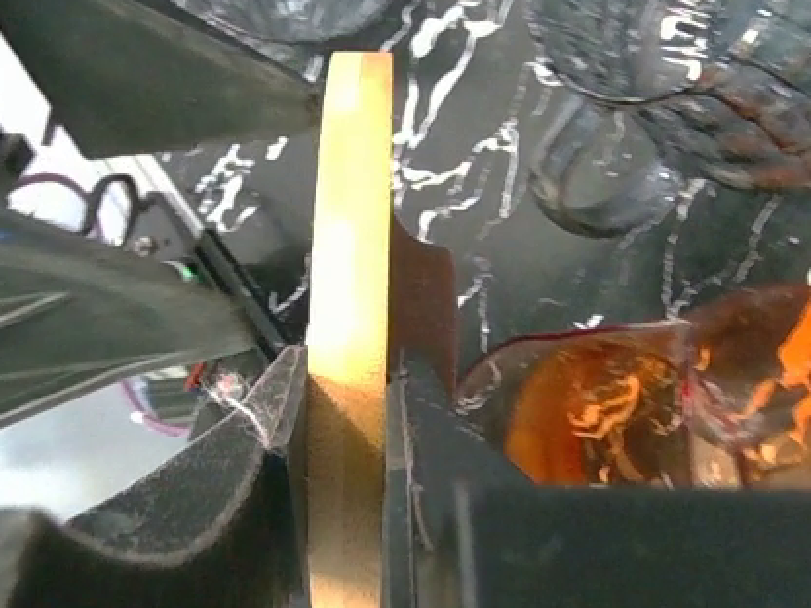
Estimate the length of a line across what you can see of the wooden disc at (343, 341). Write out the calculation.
Actual size: about 1.2 cm
Opposite edges: (306, 341), (386, 343)
Size in pixels = sqrt((386 - 306)^2 + (343 - 341)^2) = 80 px
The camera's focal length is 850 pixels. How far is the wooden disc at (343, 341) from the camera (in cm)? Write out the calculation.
Depth = focal length * actual size / size in pixels = 850 * 1.2 / 80 = 12.8 cm
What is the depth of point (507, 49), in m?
0.362
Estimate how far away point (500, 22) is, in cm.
36.4
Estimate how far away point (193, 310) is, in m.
0.161
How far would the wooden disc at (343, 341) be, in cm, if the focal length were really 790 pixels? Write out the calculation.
Depth = focal length * actual size / size in pixels = 790 * 1.2 / 80 = 11.8 cm
